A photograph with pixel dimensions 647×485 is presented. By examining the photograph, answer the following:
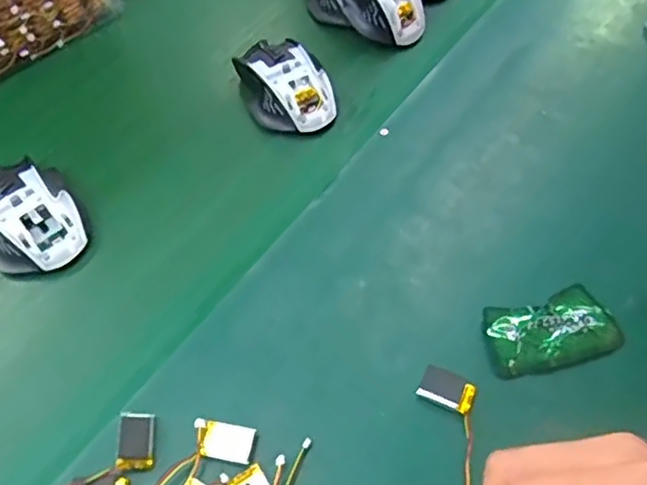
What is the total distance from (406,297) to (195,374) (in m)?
0.15

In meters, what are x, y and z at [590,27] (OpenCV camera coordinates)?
(0.258, -0.208, 0.600)

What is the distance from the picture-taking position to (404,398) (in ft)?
1.24

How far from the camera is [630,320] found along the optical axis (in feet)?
1.33

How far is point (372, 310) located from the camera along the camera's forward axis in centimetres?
42.0

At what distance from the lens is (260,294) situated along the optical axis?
42.7cm

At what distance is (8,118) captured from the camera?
23.78 inches

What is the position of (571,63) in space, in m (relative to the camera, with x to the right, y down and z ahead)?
(0.225, -0.163, 0.564)

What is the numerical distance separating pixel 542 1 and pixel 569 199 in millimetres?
264

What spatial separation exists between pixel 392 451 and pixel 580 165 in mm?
280

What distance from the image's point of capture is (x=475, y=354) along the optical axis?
1.284ft

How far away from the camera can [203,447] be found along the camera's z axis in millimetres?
363

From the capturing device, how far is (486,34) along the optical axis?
0.60 meters

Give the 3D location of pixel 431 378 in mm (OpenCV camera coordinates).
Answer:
(66, 83, 381)

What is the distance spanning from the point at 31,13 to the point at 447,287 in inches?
18.69

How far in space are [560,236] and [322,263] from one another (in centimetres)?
17.4

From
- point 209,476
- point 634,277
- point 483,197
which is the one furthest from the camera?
point 483,197

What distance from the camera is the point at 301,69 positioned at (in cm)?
53.8

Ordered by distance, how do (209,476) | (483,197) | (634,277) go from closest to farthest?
(209,476) → (634,277) → (483,197)

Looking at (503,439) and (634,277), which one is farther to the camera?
(634,277)

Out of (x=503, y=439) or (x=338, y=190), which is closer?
(x=503, y=439)

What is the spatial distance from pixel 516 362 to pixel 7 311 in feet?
1.16

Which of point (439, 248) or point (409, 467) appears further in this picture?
point (439, 248)
